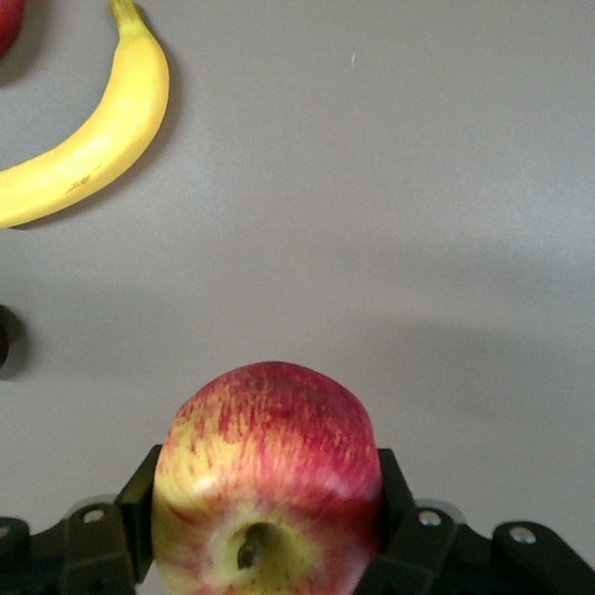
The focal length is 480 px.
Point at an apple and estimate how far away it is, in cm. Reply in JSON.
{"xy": [267, 489], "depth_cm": 11.6}
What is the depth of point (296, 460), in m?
0.118
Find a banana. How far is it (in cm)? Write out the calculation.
Position in the image: (57, 179)
Endpoints: (12, 226), (155, 39)
Size in pixels = sqrt((155 - 12)**2 + (226 - 39)**2) = 235 px
Actual size ~ 16.2 cm
Distance = focal length * actual size / size in pixels = 480 * 16.2 / 235 = 33.1 cm
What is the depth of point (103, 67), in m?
0.339
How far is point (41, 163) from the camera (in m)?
0.317
